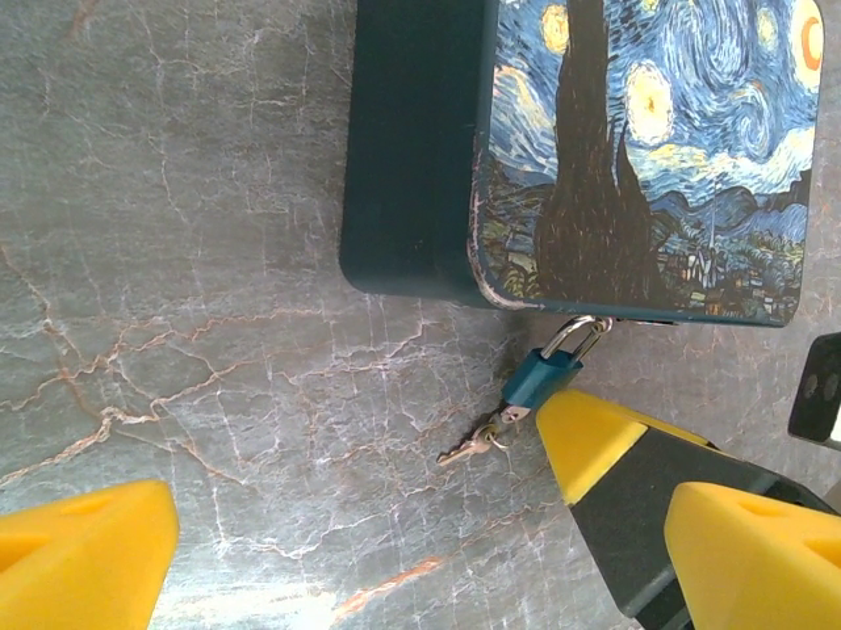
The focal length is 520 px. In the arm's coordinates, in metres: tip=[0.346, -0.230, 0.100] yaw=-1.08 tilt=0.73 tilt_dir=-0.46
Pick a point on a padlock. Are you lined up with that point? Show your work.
Padlock: pixel (539, 378)
Spot straight below the gripper: (262, 414)
Error right in the image ≈ 0.099 m
Error up in the image ≈ 0.004 m
Image right, in the arm's axes = (cos(yaw), sin(yaw)) = (cos(-1.08), sin(-1.08)) = (0.471, -0.882)
Image up, in the arm's axes = (-sin(yaw), cos(yaw)) = (0.882, 0.471)
Move = error right * image right + error up * image up = 0.099 * (0.471, -0.882) + 0.004 * (0.882, 0.471) = (0.050, -0.085) m
Goal = tip + move = (0.346, -0.230) + (0.050, -0.085) = (0.396, -0.315) m
Distance to move = sqrt(0.050^2 + (-0.085)^2) = 0.099 m
Lined up (within 0.02 m)? 0.099 >= 0.02, so no
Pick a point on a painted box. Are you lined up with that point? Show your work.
Painted box: pixel (631, 145)
Spot straight below the gripper: (262, 414)
Error right in the image ≈ 0.079 m
Error up in the image ≈ 0.078 m
Image right, in the arm's axes = (cos(yaw), sin(yaw)) = (cos(-1.08), sin(-1.08)) = (0.471, -0.882)
Image up, in the arm's axes = (-sin(yaw), cos(yaw)) = (0.882, 0.471)
Move = error right * image right + error up * image up = 0.079 * (0.471, -0.882) + 0.078 * (0.882, 0.471) = (0.106, -0.033) m
Goal = tip + move = (0.346, -0.230) + (0.106, -0.033) = (0.452, -0.263) m
Distance to move = sqrt(0.106^2 + (-0.033)^2) = 0.111 m
Lined up (within 0.02 m)? 0.111 >= 0.02, so no
